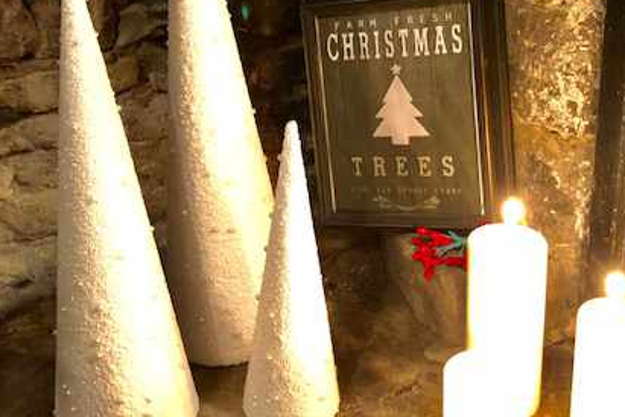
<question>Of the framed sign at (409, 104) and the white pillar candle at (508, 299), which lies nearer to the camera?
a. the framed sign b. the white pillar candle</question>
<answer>b. the white pillar candle</answer>
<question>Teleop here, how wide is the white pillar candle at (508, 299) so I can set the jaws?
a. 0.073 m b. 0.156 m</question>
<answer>a. 0.073 m</answer>
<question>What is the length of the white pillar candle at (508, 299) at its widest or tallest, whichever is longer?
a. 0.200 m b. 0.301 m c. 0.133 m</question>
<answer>a. 0.200 m</answer>
